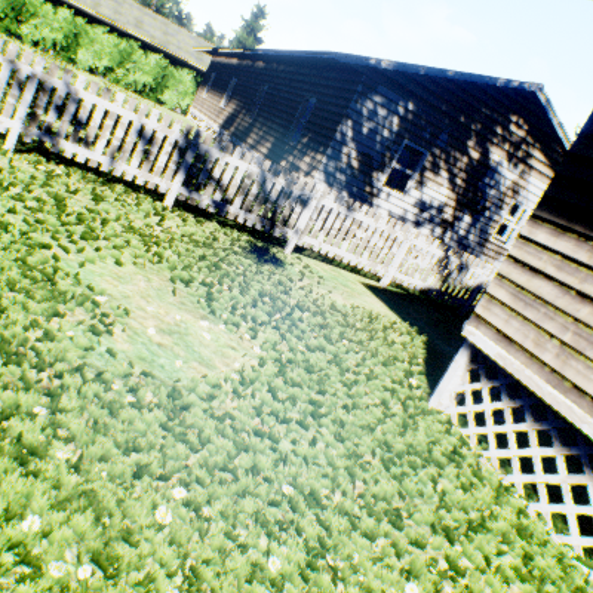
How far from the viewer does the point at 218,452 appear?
10.3 ft

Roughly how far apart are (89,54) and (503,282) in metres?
30.3

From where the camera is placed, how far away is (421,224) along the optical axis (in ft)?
49.0

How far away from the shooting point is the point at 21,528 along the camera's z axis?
2.07 m

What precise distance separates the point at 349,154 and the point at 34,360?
1120 centimetres

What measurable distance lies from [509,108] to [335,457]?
45.7 feet

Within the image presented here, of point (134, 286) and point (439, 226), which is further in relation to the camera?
point (439, 226)

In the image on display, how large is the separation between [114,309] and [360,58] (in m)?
9.78

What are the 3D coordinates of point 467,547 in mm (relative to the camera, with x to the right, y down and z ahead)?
(1147, 1653, 3509)

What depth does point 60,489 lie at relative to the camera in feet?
7.81

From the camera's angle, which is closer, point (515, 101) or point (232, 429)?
point (232, 429)

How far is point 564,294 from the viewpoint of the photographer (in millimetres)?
4483

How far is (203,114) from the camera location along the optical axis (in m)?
25.7

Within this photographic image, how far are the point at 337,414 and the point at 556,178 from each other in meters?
3.22

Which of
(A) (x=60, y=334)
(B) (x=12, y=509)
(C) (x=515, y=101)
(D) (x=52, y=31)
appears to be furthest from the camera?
(D) (x=52, y=31)

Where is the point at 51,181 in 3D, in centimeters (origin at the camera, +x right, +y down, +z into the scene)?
(-341, -161, 634)

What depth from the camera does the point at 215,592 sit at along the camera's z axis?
2314 millimetres

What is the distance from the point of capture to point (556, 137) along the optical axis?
49.3 feet

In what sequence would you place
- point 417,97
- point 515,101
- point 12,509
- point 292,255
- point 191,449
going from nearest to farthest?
point 12,509, point 191,449, point 292,255, point 417,97, point 515,101

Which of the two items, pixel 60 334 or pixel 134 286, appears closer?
pixel 60 334

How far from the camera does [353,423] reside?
437 cm

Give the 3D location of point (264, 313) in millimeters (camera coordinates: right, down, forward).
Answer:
(-365, 162, 5447)

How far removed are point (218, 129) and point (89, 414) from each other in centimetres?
2174
